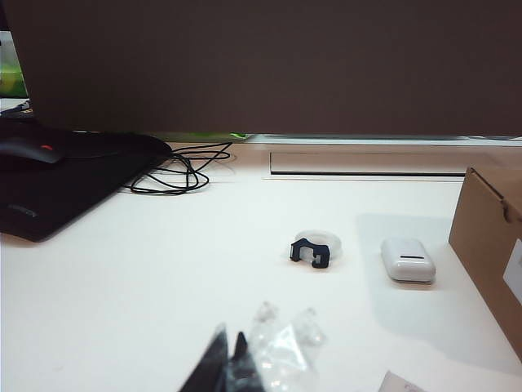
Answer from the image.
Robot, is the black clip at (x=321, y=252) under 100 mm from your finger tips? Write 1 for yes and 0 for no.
0
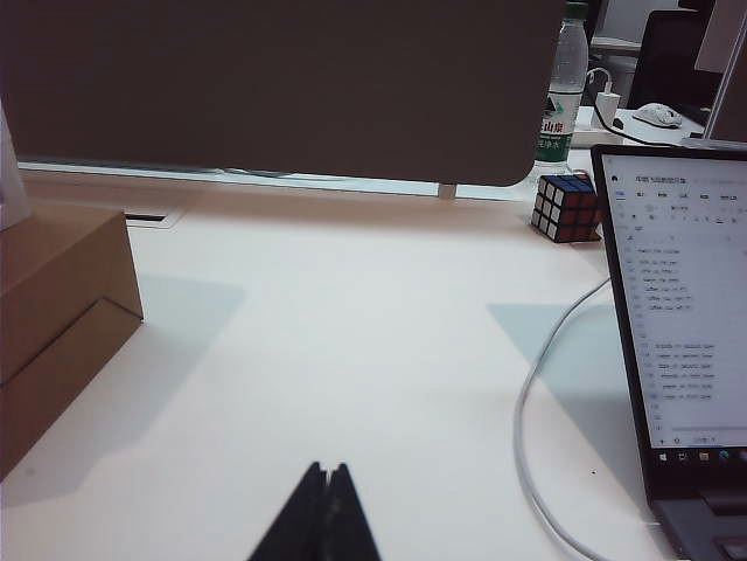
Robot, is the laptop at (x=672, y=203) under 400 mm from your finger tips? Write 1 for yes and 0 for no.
1
